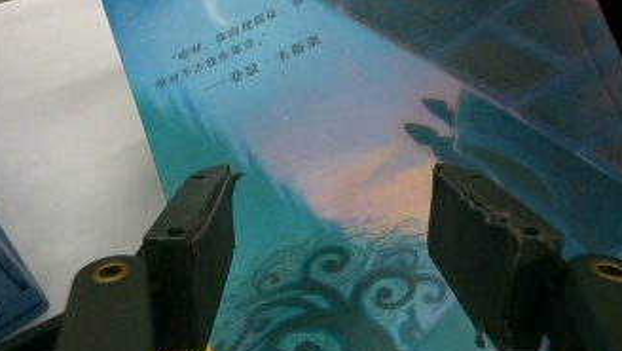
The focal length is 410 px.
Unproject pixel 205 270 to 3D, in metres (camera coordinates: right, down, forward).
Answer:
(-0.020, 0.018, 0.076)

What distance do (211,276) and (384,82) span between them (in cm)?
10.9

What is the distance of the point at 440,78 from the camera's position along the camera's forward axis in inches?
6.18

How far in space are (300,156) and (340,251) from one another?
0.131 feet

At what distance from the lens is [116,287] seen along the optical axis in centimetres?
6.1

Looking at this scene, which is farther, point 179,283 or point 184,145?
point 184,145

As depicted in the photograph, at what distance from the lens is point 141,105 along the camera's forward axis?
16.7 cm

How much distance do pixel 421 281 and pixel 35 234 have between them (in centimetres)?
18.3

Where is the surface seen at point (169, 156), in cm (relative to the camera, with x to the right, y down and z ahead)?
(-5.7, -0.8, 16.5)

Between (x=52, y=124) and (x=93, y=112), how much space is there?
24mm

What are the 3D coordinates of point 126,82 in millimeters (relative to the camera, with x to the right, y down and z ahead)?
(-126, -63, 274)

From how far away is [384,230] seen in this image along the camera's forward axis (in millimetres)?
154

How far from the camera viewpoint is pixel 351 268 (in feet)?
0.502

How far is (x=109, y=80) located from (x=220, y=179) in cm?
22.5

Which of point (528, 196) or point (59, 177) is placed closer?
point (528, 196)

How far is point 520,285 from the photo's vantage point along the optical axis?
71mm

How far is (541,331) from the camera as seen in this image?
73 mm

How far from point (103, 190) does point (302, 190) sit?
0.124 metres

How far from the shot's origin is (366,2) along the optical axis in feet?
0.527

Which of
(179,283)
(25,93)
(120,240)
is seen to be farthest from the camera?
(25,93)

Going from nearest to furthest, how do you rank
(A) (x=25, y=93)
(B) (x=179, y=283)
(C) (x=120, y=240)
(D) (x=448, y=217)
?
(B) (x=179, y=283) < (D) (x=448, y=217) < (C) (x=120, y=240) < (A) (x=25, y=93)

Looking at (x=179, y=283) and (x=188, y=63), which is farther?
(x=188, y=63)

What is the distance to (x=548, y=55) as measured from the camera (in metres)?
0.147
